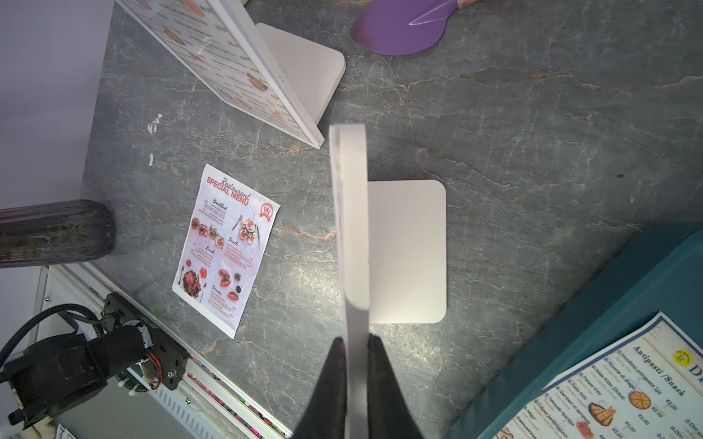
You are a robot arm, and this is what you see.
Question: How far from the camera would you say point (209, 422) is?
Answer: Roughly 39 centimetres.

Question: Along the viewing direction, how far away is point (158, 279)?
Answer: Depth: 41 centimetres.

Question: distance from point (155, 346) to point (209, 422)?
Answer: It's about 15 centimetres.

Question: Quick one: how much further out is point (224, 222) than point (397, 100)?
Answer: About 8 centimetres further away.

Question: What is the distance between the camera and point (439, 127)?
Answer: The depth is 27 centimetres.

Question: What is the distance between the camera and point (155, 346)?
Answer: It's about 41 centimetres away.

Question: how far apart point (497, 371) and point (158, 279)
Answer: They're about 51 centimetres apart.

